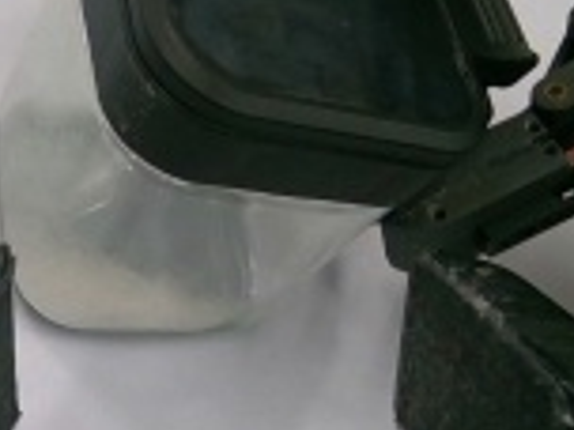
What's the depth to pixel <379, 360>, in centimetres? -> Around 24.1 centimetres.
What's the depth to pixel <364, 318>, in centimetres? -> Around 24.6 centimetres.
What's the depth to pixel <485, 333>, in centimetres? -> Around 8.9 centimetres.
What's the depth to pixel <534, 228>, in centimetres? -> Around 19.5 centimetres.
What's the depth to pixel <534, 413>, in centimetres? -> Around 7.9 centimetres.
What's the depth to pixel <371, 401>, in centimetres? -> Around 23.1 centimetres.
